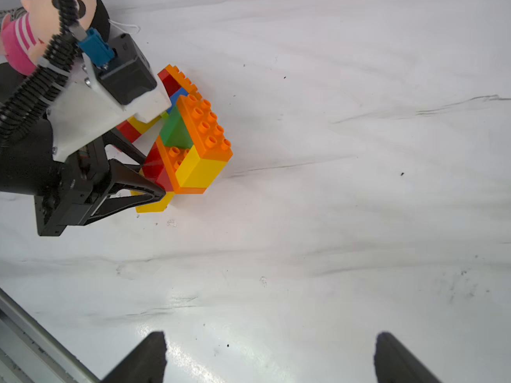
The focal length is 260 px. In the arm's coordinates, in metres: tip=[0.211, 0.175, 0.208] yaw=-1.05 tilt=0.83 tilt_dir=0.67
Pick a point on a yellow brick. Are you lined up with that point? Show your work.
Yellow brick: at (198, 171)
Spot straight below the gripper: (300, 324)
Error right in the image ≈ -0.082 m
Error up in the image ≈ 0.122 m
Image right, in the arm's axes = (cos(yaw), sin(yaw)) = (cos(-1.05), sin(-1.05)) = (0.498, -0.867)
Image up, in the arm's axes = (-sin(yaw), cos(yaw)) = (0.867, 0.498)
Move = error right × image right + error up × image up = -0.082 × (0.498, -0.867) + 0.122 × (0.867, 0.498) = (0.065, 0.132) m
New position = tip + move = (0.211, 0.175) + (0.065, 0.132) = (0.276, 0.307) m
Distance to move = √(0.065² + 0.132²) = 0.147 m
Lined up (within 0.02 m)? 0.147 ≥ 0.02, so no
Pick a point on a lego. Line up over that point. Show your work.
Lego: at (211, 143)
Spot straight below the gripper: (300, 324)
Error right in the image ≈ -0.063 m
Error up in the image ≈ 0.137 m
Image right, in the arm's axes = (cos(yaw), sin(yaw)) = (cos(-1.05), sin(-1.05)) = (0.498, -0.867)
Image up, in the arm's axes = (-sin(yaw), cos(yaw)) = (0.867, 0.498)
Move = error right × image right + error up × image up = -0.063 × (0.498, -0.867) + 0.137 × (0.867, 0.498) = (0.087, 0.123) m
New position = tip + move = (0.211, 0.175) + (0.087, 0.123) = (0.298, 0.298) m
Distance to move = √(0.087² + 0.123²) = 0.151 m
Lined up to begin with (within 0.02 m)? 0.151 ≥ 0.02, so no
